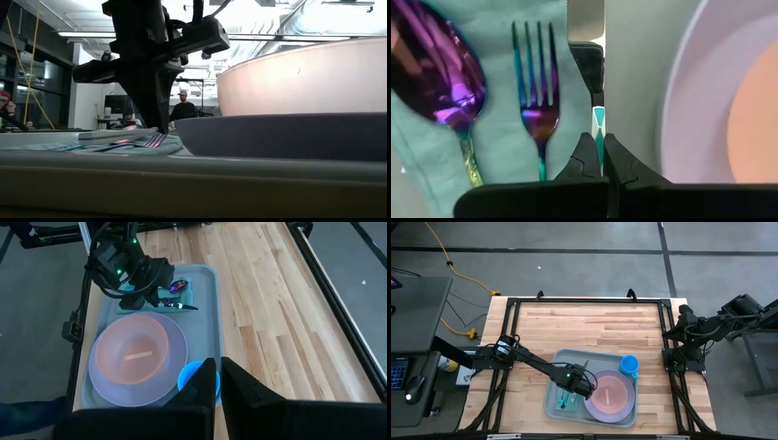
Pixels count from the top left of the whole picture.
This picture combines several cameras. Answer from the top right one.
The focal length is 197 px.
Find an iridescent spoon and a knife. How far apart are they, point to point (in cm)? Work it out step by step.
Iridescent spoon: at (440, 79), depth ≈ 11.1 cm
Knife: at (587, 36), depth ≈ 9.9 cm
Gap across the image ≈ 8.6 cm
Depth gap = 11.1 - 9.9 = 1.2 cm
Distance = √(gap across the image² + depth gap²) = √(8.6² + 1.2²) = 8.7 cm
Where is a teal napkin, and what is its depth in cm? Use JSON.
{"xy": [499, 36], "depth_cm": 11.5}
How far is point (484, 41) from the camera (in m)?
0.11
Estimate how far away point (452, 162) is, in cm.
12.1
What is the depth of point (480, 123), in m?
0.12
